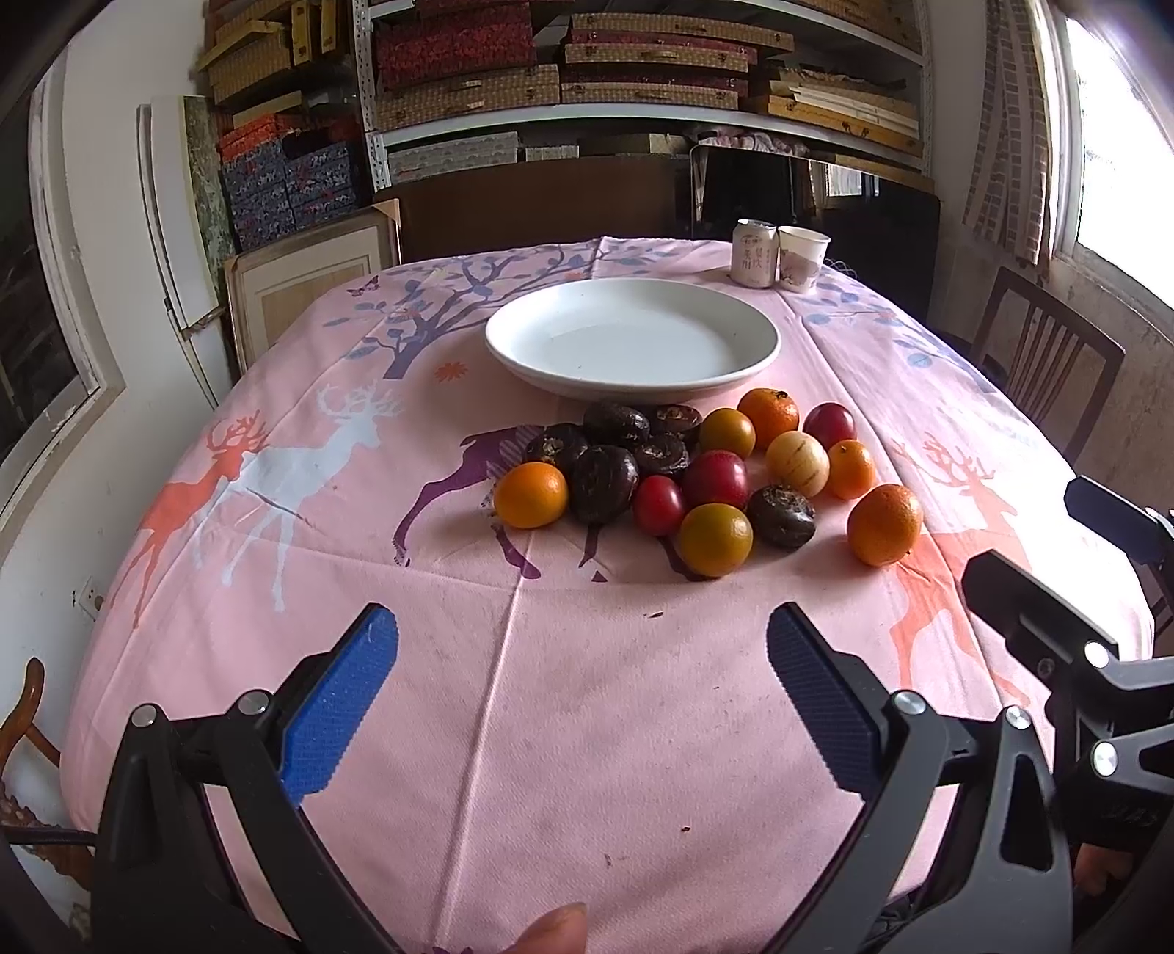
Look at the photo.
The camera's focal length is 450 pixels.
[INFO] the dark round fruit at 605,475 width, estimated: 3.7 centimeters
[INFO] the white plate depth from viewpoint: 40.5 centimeters
[INFO] the dark round fruit at 605,475 to the white plate at 637,339 dist: 21.3 centimeters
[INFO] direct distance the pink cotton cloth at 580,726–the smooth orange fruit at 886,521: 17.7 centimeters
